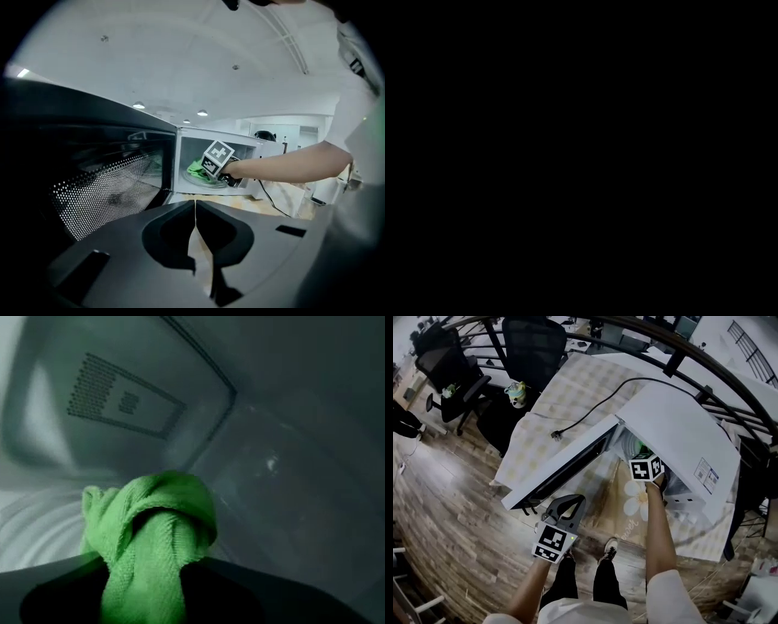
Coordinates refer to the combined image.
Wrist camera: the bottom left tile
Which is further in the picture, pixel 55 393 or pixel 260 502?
pixel 260 502

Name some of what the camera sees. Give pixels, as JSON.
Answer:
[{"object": "bunched green knitted cloth", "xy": [149, 519]}, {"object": "clear round glass turntable plate", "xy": [15, 526]}]

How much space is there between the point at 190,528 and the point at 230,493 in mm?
166

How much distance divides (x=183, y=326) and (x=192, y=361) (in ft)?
0.122

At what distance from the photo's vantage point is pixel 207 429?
23.5cm

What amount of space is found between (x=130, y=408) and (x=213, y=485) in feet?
0.520

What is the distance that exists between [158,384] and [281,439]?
0.164 m

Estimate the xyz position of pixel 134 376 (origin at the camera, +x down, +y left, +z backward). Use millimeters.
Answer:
(-85, 48, -132)

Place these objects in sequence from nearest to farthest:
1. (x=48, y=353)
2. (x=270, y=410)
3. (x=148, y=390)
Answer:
1. (x=48, y=353)
2. (x=148, y=390)
3. (x=270, y=410)

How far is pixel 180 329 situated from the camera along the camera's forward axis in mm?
106

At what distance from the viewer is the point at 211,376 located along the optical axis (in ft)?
0.555

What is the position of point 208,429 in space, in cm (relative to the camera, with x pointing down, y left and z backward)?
(-5.6, -2.4, -23.5)

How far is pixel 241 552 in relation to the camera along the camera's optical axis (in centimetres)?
22.7

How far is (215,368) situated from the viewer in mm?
160

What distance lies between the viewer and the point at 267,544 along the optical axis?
0.216 meters

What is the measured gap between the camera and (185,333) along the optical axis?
0.111 metres

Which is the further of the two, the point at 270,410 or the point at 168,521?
the point at 270,410

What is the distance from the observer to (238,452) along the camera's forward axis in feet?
0.777
